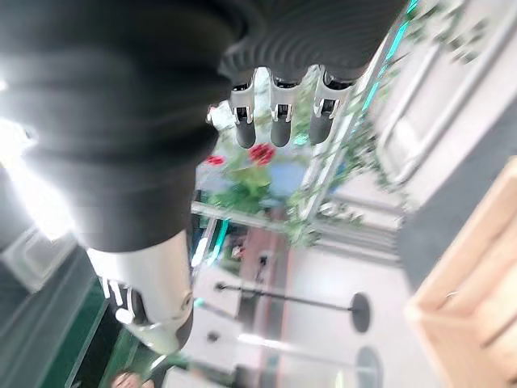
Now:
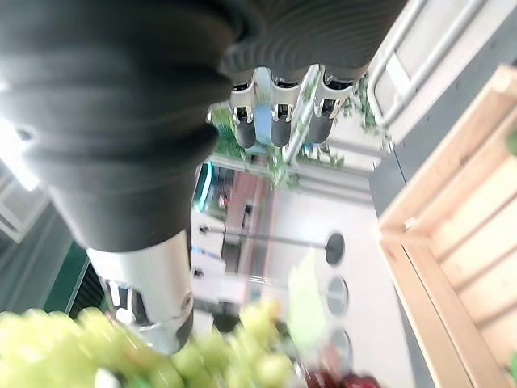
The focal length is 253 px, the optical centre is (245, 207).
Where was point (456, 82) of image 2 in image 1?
[472, 155]
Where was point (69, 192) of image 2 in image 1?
on the gripper
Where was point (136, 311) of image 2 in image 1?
on the gripper
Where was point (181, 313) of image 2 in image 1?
on the gripper
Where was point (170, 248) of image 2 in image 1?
on the gripper
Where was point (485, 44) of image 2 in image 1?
[496, 121]
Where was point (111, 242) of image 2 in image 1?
on the gripper
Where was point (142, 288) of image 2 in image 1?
on the gripper
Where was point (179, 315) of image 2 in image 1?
on the gripper
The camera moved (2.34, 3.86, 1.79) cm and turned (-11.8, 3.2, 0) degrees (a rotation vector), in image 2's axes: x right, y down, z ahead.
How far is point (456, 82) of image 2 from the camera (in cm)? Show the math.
Match in image 1: (472, 155)
Lens distortion: small
Corrected for the turn = (472, 155) rotated by (11.8, -3.2, 0) degrees = (461, 102)
Shift in y = 102 - 82 = 20 px
Pixels from centre = 102 - 207 = -105 px
Depth = (focal length · move down - pixels from centre · move ahead) / shift = (253 · 3.86 - (-105) · 1.79) / 20 = (976.58 - (-187.95)) / 20 = 1164.53 / 20 = 58.2 cm
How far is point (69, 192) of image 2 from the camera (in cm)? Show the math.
Match in image 1: it moves with the camera, so can't triangulate
Depth ≈ 5.8 cm
